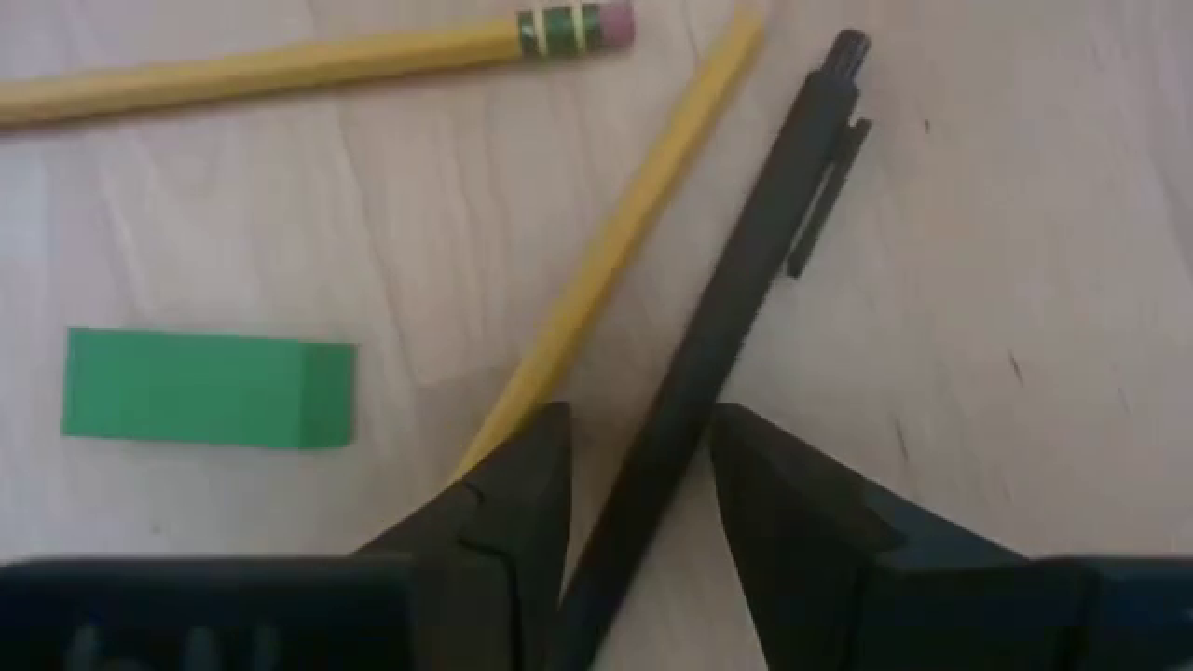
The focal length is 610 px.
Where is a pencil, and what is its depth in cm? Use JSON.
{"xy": [562, 30], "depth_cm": 10.5}
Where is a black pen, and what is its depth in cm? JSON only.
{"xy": [813, 151], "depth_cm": 10.1}
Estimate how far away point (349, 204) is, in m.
0.111
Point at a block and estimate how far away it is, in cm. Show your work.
Position in the image: (189, 388)
Opposite edges: (66, 381), (352, 396)
Size in pixels = sqrt((352 - 66)**2 + (396 - 381)**2) = 286 px
Physical size ~ 5.0 cm
Distance from the camera = focal length * physical size / size in pixels = 610 * 5.0 / 286 = 10.7 cm
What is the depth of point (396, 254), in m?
0.110
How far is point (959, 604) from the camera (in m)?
0.047
